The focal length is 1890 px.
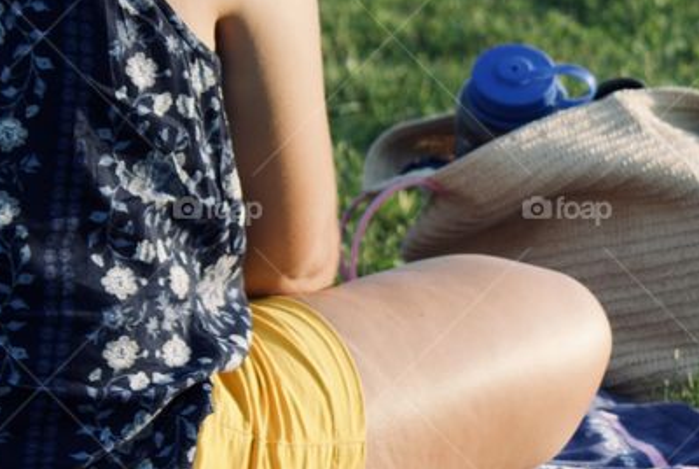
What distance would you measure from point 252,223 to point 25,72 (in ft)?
1.73

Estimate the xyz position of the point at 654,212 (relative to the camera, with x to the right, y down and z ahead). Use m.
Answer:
(0.56, -0.04, 3.47)

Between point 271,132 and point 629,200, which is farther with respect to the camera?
point 629,200

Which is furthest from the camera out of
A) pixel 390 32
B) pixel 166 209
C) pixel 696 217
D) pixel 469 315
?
pixel 390 32

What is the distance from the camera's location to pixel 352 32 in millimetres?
5974

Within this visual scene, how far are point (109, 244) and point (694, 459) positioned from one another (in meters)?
1.25

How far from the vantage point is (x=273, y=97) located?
2.59 m

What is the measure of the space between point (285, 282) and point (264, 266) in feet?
0.14

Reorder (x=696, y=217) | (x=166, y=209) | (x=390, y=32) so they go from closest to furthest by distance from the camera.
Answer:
(x=166, y=209) < (x=696, y=217) < (x=390, y=32)

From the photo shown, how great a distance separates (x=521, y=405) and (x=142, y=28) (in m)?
0.91

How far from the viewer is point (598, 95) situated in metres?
3.72

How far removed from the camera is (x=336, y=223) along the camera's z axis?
2893mm

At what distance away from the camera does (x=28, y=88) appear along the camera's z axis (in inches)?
93.4

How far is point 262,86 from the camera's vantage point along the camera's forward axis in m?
2.58

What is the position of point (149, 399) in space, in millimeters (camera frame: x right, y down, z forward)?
(-257, 213, 2474)

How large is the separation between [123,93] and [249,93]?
0.82 ft

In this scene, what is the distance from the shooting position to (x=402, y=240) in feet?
12.3

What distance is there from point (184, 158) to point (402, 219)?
1973mm

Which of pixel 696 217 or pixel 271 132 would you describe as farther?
pixel 696 217

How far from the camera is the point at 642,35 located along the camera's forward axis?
5677 mm

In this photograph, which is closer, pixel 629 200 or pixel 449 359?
pixel 449 359

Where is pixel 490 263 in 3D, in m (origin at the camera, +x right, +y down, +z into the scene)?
(0.23, 0.05, 3.04)

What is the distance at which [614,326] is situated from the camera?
354 centimetres
